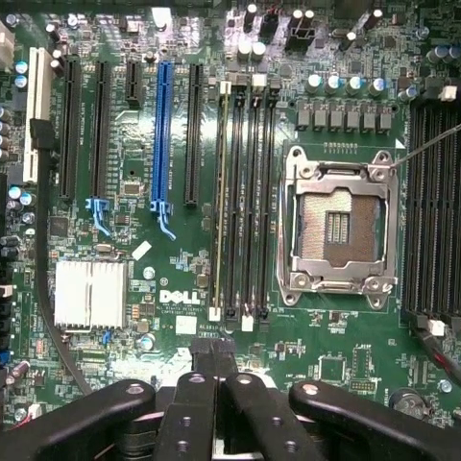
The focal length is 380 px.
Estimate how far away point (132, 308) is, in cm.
25.0
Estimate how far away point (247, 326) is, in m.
0.230
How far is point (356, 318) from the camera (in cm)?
24.5
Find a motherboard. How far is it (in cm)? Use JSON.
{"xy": [232, 202], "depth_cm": 24.3}
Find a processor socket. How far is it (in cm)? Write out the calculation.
Location: (337, 210)
Edge pixels: (335, 292), (342, 162)
Apparent size = sqrt((342 - 335)^2 + (292 - 162)^2) = 130 px
True size ≈ 8.3 cm
Distance from the camera = focal length * true size / apparent size = 380 * 8.3 / 130 = 24.3 cm
